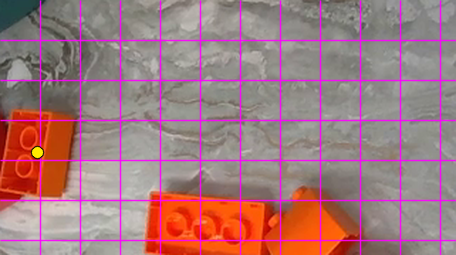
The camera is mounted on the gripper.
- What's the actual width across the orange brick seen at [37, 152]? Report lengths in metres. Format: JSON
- {"answer_m": 0.038}
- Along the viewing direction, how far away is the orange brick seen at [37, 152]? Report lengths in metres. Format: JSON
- {"answer_m": 0.316}
